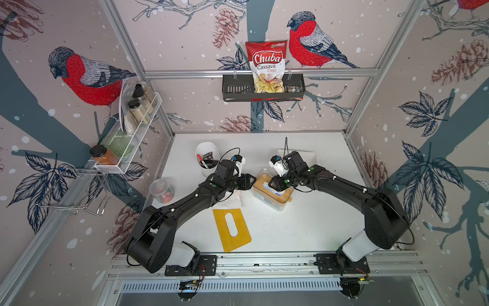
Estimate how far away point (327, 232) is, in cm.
84.3
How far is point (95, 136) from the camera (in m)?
0.703
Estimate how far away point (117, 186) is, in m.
0.795
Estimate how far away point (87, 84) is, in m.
0.663
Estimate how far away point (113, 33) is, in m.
0.775
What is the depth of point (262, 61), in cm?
81.4
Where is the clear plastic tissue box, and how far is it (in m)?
(262, 198), 0.901 m
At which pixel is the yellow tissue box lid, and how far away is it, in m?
(229, 242), 0.802 m
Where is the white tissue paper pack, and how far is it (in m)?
(232, 201), 0.854 m
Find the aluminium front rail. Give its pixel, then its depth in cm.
(384, 265), 75.3 cm
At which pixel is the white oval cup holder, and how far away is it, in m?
(207, 154), 0.987 m
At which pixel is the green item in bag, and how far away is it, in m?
(118, 142), 0.708 m
